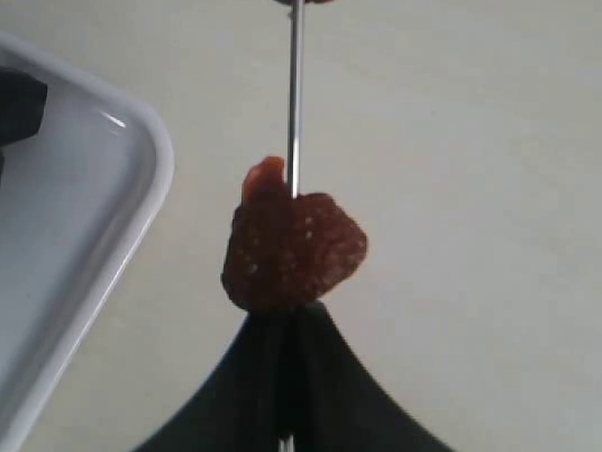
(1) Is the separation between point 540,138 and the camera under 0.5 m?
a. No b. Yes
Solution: b
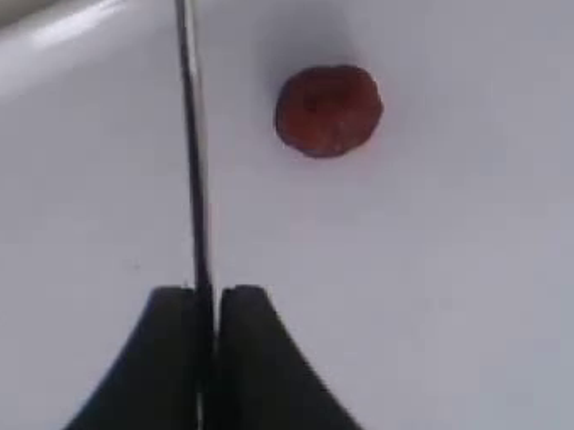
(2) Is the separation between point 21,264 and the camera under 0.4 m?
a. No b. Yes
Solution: b
